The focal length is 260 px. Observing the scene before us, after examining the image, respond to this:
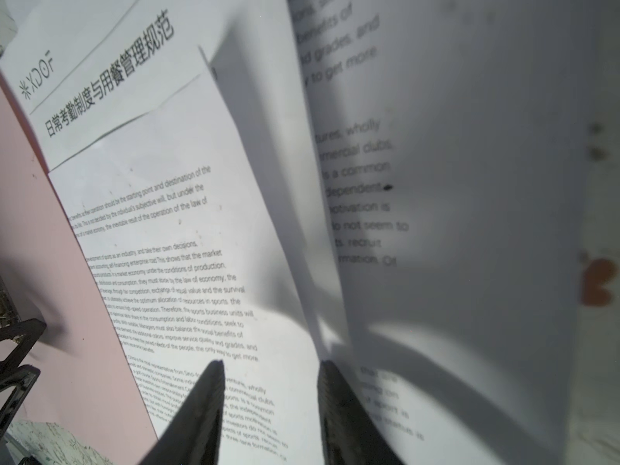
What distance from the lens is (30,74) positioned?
0.401ft

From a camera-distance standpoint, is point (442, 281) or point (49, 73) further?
point (49, 73)

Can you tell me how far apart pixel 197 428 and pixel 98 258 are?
0.461 ft

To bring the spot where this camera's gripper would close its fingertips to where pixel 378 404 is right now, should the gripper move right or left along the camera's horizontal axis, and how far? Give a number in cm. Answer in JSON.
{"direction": "right", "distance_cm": 4.0}

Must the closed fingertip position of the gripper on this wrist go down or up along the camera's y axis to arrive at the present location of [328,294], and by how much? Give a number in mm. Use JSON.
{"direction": "up", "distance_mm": 27}

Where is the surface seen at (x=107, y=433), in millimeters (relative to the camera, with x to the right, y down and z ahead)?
(-198, 185, 232)

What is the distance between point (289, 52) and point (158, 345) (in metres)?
0.163

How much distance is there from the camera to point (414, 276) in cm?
8.6

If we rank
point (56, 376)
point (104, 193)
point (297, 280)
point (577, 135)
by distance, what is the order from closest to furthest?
point (577, 135) < point (297, 280) < point (104, 193) < point (56, 376)

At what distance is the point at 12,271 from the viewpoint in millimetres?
210

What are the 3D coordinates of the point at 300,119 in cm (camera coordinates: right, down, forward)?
(-0.3, -3.3, 8.2)

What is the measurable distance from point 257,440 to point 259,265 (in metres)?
0.102

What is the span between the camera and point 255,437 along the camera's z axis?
0.467ft

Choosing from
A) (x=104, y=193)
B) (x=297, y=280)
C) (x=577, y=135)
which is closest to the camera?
(x=577, y=135)

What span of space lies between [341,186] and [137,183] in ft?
0.322

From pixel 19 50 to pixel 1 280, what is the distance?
24.5 centimetres

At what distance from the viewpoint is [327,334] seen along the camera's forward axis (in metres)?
0.105

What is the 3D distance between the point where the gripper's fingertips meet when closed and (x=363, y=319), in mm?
39

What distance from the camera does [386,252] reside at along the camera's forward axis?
0.087 metres

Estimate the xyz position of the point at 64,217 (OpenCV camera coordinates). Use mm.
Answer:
(-160, -9, 149)

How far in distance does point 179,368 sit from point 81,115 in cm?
14.2

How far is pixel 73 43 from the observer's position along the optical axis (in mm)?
105

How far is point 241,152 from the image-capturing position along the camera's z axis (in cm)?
9.1

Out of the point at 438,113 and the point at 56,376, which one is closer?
the point at 438,113

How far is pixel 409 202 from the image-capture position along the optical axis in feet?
0.262

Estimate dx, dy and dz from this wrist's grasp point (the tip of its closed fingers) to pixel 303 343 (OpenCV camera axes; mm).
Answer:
(12, -5, 16)

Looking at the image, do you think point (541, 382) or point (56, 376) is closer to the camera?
point (541, 382)
